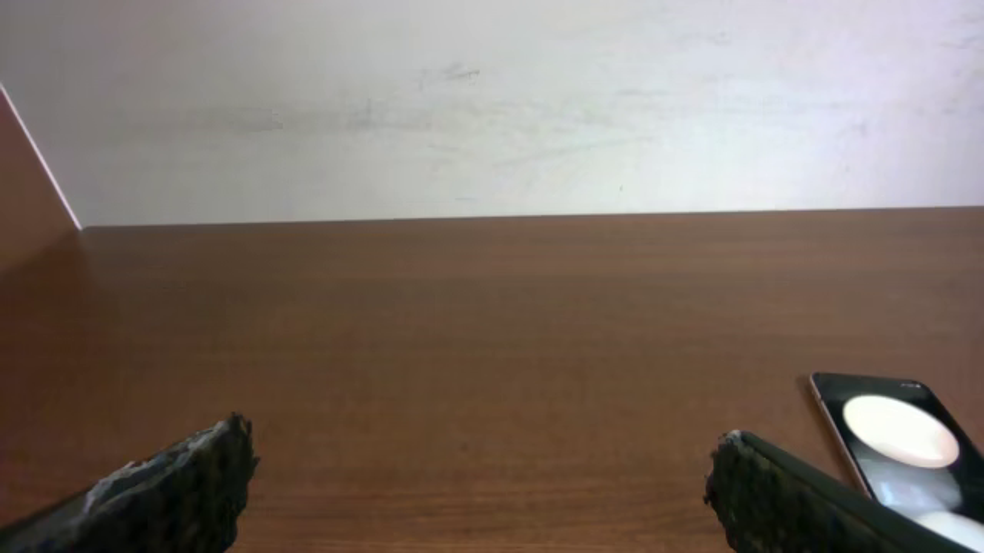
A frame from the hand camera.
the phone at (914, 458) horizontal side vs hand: right
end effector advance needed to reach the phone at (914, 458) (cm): 14.0
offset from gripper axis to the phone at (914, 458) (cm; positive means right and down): [24.4, 14.7]
